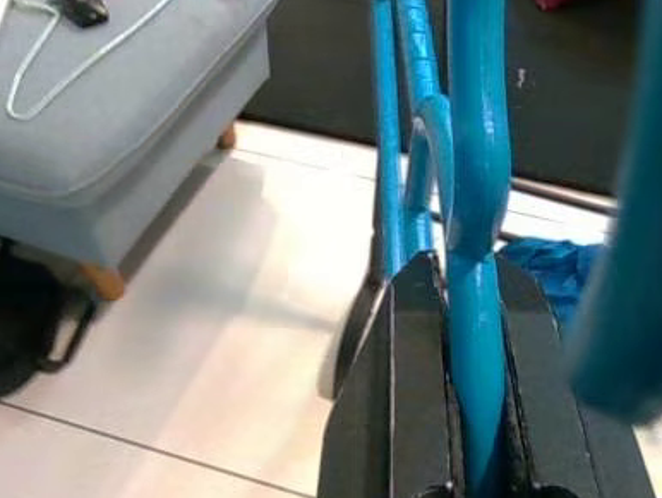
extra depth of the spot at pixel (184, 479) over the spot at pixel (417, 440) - 83.7 centimetres
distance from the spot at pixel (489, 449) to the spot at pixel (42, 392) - 102.8 centimetres
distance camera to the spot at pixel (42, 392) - 100.2 centimetres
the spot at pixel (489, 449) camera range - 7.1 centimetres
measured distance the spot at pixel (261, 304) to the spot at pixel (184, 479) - 26.4 centimetres
